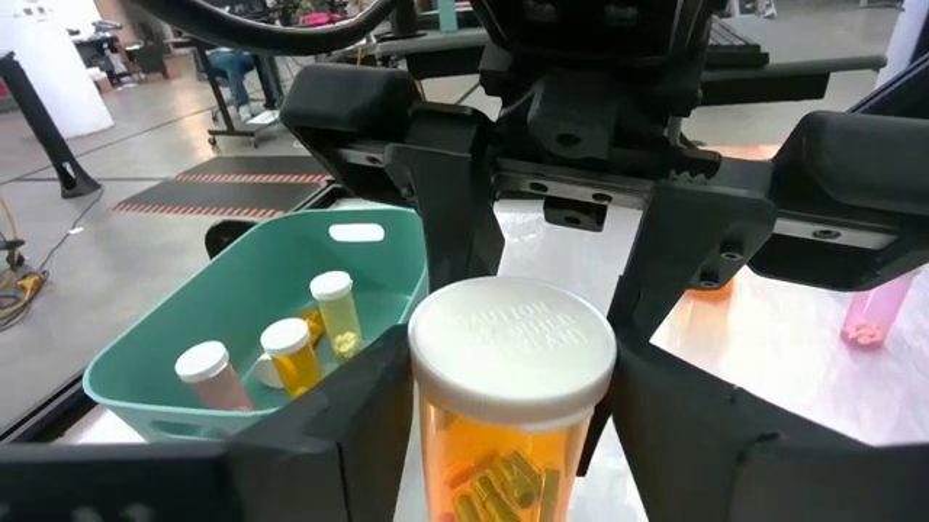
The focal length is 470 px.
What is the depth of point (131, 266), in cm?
239.1
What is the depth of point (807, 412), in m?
0.26
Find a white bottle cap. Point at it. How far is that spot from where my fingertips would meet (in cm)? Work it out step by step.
Where the fingertips would meet: at (512, 347), depth ≈ 11.0 cm
White bottle cap: at (330, 284), depth ≈ 31.2 cm
Forward = object depth - fingertip depth = 31.2 - 11.0 = 20.2 cm
Right of the fingertips ≈ -10.2 cm
Down from the fingertips ≈ -0.6 cm
Total distance = √(forward² + right² + down²) = √(20.2² + (-10.2)² + (-0.6)²) = 22.6 cm
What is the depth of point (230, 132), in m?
4.03
